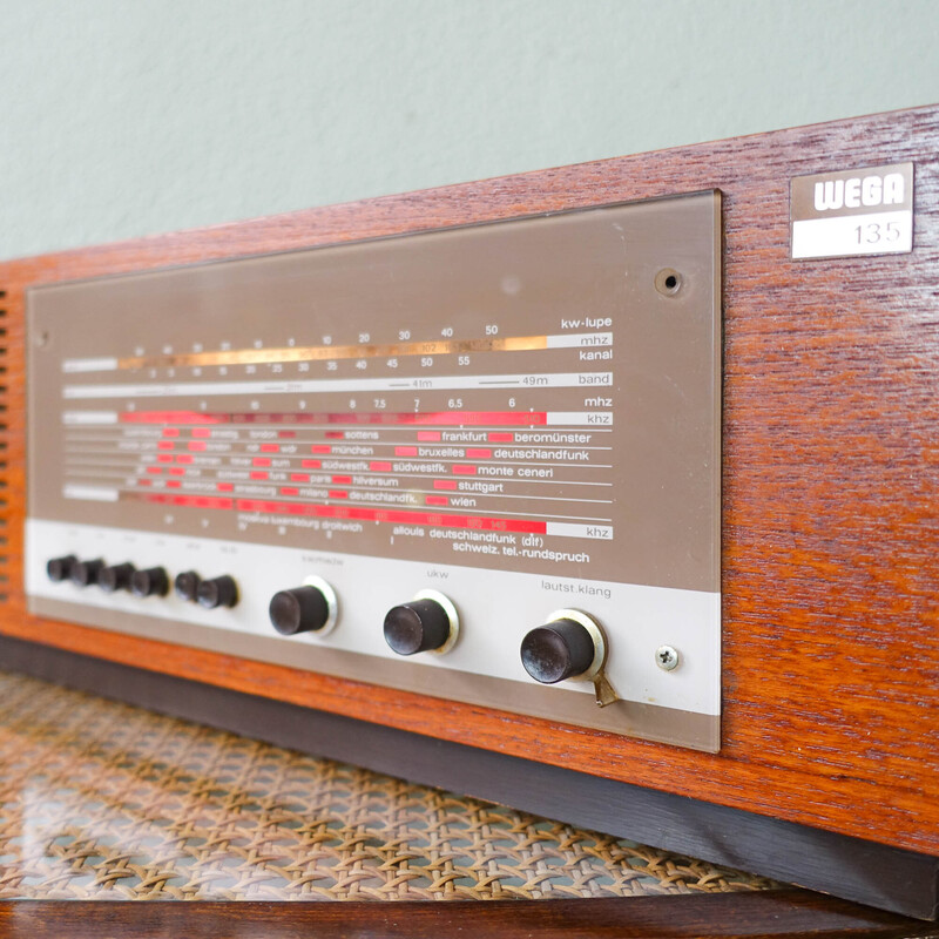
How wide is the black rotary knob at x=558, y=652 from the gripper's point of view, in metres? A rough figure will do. Around 0.02 metres
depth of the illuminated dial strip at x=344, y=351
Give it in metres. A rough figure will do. Around 0.47 metres
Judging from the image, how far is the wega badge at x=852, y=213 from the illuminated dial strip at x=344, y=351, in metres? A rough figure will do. Around 0.19 metres
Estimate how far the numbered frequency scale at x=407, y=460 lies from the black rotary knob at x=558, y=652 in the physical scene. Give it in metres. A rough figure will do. Around 0.09 metres
